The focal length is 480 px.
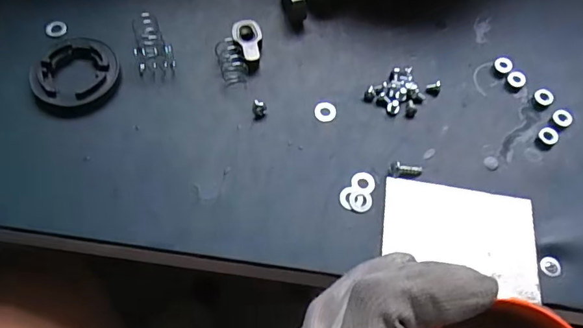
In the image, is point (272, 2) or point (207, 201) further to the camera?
point (272, 2)

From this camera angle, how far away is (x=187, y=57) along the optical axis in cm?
28.4

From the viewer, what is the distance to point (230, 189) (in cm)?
24.7

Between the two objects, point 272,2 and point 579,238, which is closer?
point 579,238

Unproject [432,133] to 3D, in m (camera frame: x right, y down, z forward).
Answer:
(0.079, -0.017, 0.268)

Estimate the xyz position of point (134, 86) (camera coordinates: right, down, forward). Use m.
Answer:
(-0.089, -0.044, 0.272)

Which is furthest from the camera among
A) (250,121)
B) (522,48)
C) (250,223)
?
(522,48)

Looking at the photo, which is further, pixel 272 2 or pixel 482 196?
pixel 272 2

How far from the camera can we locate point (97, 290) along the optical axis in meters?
0.313

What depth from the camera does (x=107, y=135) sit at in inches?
10.17

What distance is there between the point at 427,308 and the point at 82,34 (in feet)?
0.795

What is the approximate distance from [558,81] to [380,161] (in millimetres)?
128

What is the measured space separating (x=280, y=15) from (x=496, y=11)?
0.461 feet

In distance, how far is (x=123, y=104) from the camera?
0.267 meters

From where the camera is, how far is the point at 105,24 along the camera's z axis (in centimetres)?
28.8

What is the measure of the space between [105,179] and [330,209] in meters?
0.116

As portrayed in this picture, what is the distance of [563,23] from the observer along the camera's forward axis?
0.311 metres

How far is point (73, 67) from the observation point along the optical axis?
0.268 m

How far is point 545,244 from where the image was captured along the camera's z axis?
0.239m

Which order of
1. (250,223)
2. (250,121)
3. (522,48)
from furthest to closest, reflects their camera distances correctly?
(522,48)
(250,121)
(250,223)

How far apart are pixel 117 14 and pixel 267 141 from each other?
0.127m

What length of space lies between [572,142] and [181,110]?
0.720 feet

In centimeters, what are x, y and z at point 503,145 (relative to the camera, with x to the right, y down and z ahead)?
(11.8, -1.0, 26.6)
